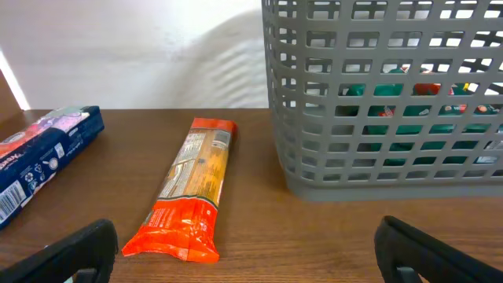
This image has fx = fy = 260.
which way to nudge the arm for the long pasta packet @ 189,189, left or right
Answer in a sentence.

The side of the gripper that the long pasta packet @ 189,189 is on is the left.

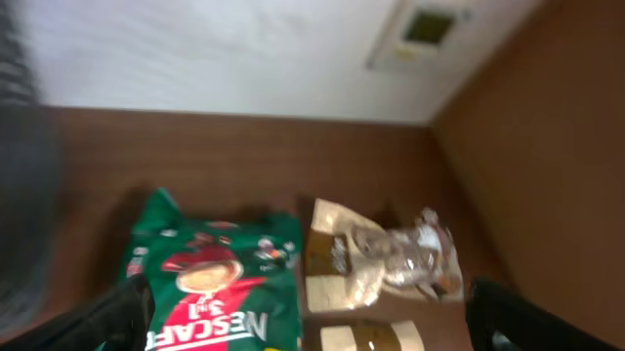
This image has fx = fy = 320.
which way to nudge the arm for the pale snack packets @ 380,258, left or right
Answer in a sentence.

The side of the gripper that the pale snack packets @ 380,258 is on is the right.

